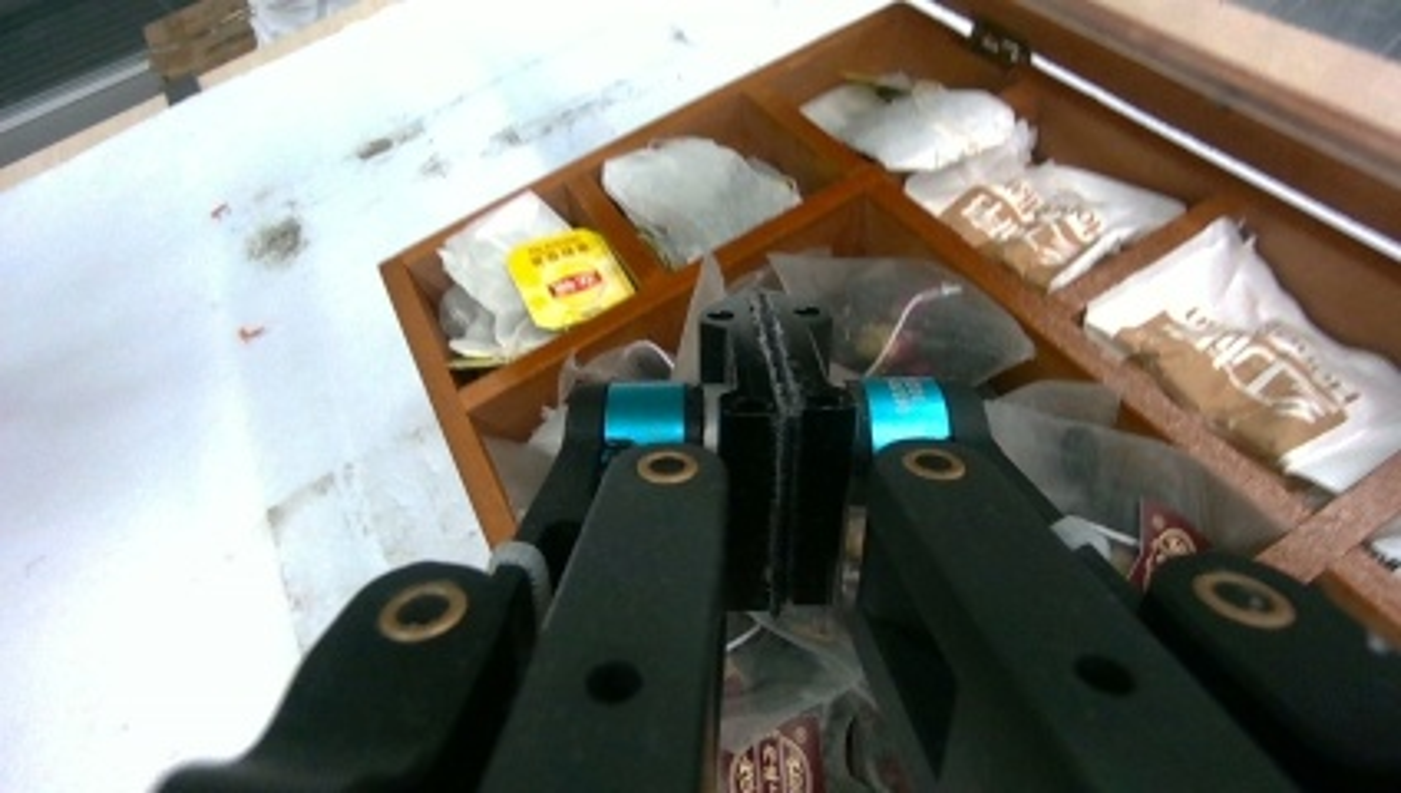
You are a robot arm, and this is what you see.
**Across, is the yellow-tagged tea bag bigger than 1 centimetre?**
Yes.

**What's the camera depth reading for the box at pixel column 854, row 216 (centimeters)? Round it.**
Depth: 19 centimetres.

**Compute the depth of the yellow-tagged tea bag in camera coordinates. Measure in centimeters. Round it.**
I'd estimate 19 centimetres.

